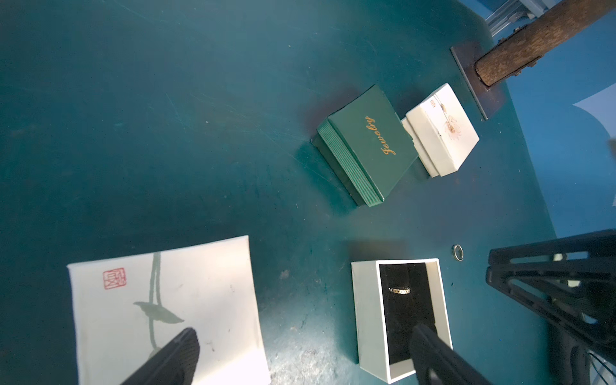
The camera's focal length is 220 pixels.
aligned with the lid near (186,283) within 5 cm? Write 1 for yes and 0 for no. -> 0
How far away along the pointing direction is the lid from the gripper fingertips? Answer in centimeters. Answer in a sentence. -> Ignoring sideways offset, the lid is ahead of the fingertips along the gripper's pointing direction by 2.6 cm.
